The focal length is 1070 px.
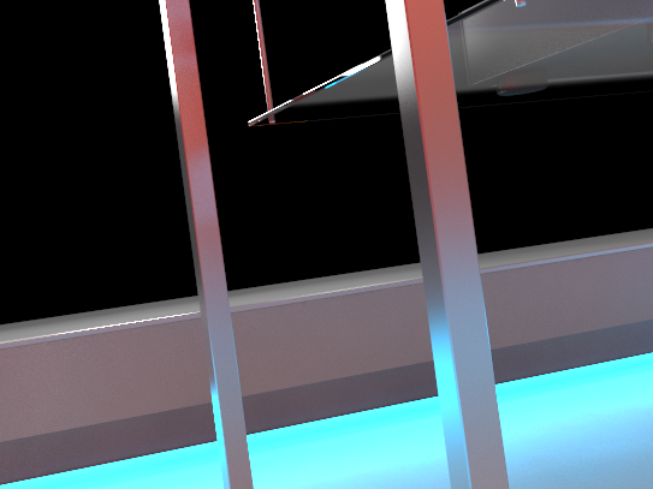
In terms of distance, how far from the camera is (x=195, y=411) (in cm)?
199

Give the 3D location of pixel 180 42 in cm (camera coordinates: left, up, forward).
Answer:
(15, 21, 109)

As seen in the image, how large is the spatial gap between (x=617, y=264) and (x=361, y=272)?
31.3 inches

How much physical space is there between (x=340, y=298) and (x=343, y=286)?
0.19 metres

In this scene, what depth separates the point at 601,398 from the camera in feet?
6.22

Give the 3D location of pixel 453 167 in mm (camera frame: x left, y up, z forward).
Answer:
(-72, 43, 600)

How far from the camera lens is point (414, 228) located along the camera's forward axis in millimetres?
2836

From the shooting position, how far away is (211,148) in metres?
2.64

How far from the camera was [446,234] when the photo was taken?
60 centimetres

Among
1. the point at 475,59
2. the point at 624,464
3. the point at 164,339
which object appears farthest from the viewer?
the point at 164,339

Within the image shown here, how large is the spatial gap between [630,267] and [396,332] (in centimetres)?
53

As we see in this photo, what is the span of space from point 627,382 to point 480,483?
151 centimetres

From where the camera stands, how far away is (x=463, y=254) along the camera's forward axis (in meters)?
0.60

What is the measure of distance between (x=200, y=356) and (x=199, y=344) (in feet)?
0.07

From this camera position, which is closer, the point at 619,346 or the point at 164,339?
the point at 164,339

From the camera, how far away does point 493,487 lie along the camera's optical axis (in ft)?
1.97

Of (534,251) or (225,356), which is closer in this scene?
(225,356)

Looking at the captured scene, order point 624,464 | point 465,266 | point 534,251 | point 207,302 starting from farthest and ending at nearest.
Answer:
point 534,251
point 624,464
point 207,302
point 465,266

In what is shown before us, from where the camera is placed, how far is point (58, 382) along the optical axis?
171 cm

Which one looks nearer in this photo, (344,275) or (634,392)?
(634,392)

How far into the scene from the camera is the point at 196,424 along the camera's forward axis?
1.99m

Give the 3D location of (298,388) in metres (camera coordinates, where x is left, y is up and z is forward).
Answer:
(0.05, -0.28, 2.07)

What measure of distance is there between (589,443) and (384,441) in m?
0.37
